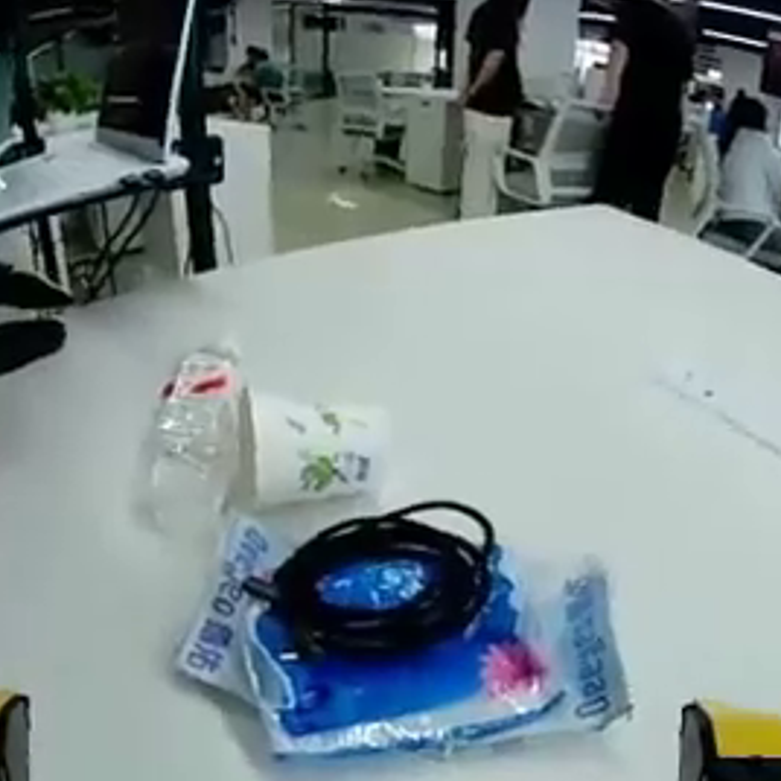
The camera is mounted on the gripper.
An arrow drawn on the photo from the paper cup located at (307, 450) to the blue packet located at (534, 668) points which way horizontally, left or right?
right
If you crop this photo from the bottom edge upward, is the blue packet located at (534, 668) the last of the two to be cut away, compared with the paper cup located at (307, 450)?
no
Which of the blue packet located at (534, 668) or the bottle located at (190, 456) has the larger y coordinate if y increases upward in the image?
the bottle
From the camera's view, which side of the bottle located at (190, 456) should you push, right or left, to slide it away from the blue packet located at (534, 668)?
right
